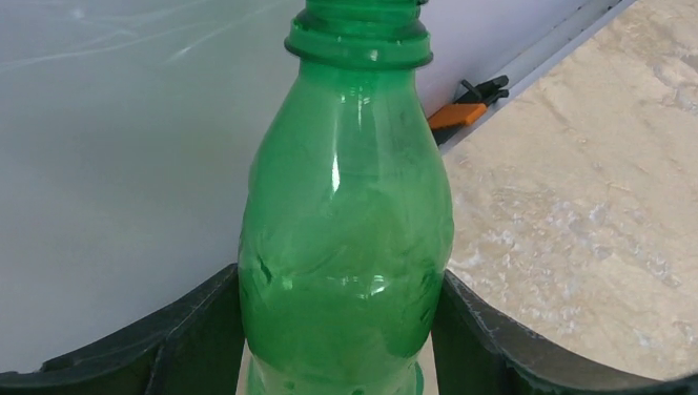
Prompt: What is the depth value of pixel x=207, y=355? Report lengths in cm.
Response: Roughly 10.6 cm.

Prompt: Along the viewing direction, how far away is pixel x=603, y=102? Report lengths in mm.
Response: 250 mm from the camera.

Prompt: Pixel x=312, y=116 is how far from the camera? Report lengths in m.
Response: 0.095 m.

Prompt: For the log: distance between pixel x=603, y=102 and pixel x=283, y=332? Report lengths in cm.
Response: About 22.9 cm apart.

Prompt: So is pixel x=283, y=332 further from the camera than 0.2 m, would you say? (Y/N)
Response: N

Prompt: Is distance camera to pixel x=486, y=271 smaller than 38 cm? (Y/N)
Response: Y

